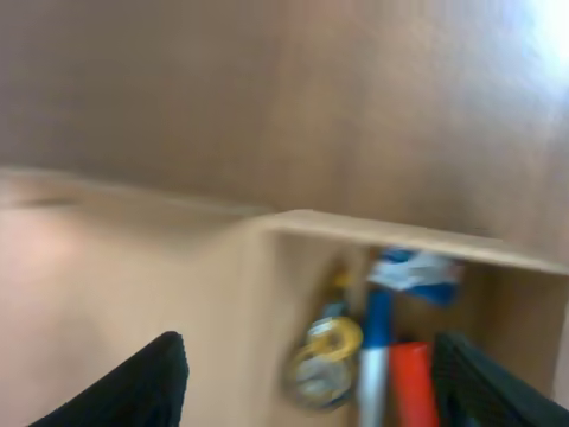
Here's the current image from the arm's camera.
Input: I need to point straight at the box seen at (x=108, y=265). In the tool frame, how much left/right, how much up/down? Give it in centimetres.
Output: 11.3 centimetres to the left; 4.6 centimetres down
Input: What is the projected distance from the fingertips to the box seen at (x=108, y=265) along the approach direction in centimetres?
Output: 10.6 centimetres
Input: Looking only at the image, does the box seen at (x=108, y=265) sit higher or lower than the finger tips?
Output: higher
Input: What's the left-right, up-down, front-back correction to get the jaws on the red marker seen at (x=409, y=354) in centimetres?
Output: 6.0 centimetres to the right; 11.1 centimetres down; 10.6 centimetres forward
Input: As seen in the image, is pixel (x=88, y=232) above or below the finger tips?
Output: above
